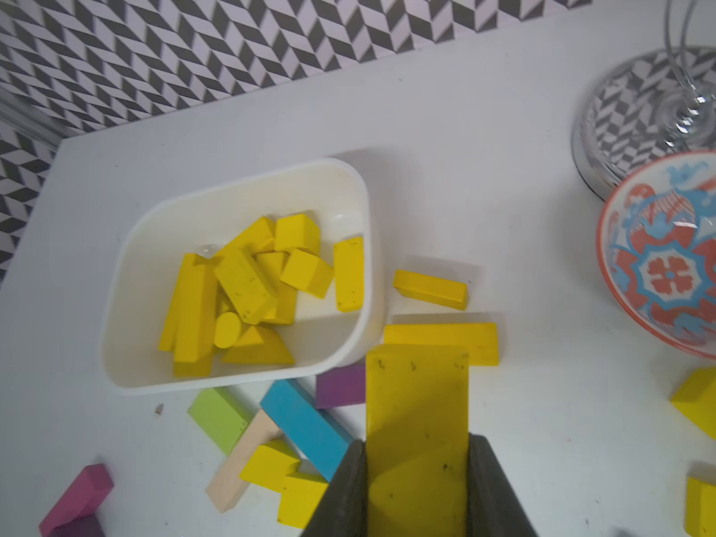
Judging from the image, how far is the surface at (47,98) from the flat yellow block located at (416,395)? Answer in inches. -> It's about 26.6 inches.
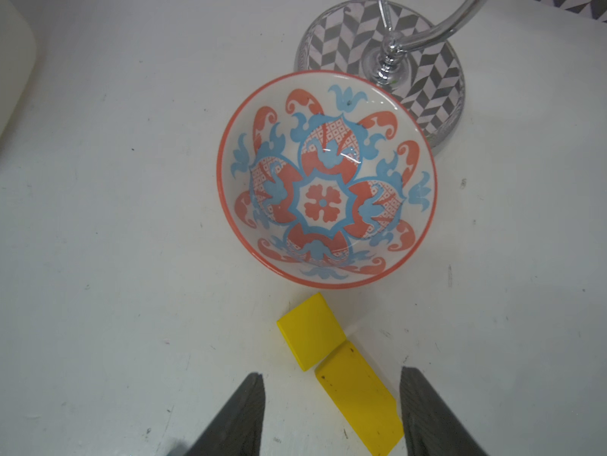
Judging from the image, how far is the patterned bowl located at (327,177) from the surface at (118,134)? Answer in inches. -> It's about 6.3 inches.
